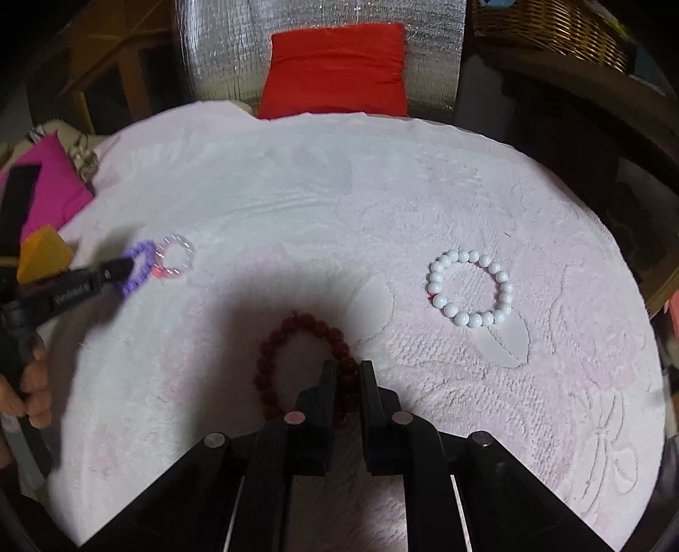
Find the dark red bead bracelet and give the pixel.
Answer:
(297, 361)

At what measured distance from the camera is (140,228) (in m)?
0.22

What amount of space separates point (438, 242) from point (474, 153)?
0.24m

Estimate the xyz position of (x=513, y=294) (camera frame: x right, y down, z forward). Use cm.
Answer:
(12.4, -0.3, 16.1)

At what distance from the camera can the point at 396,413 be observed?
8.0 cm

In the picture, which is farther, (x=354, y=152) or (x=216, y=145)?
(x=216, y=145)

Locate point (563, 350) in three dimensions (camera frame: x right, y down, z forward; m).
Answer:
(0.156, 0.036, 0.132)

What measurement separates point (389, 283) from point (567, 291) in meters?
0.16

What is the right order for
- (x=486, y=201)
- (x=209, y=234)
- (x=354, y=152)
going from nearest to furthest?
(x=209, y=234), (x=486, y=201), (x=354, y=152)

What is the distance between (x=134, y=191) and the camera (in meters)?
0.30

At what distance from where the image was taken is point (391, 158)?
277mm

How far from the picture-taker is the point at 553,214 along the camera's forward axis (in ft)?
0.75

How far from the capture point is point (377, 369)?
0.13 meters

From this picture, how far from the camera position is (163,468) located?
95 mm

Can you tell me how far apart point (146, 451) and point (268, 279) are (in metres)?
0.14

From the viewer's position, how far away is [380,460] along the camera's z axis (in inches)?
2.62

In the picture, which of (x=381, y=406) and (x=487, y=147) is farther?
(x=487, y=147)

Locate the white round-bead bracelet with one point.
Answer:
[469,289]

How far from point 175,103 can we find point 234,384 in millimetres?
1138
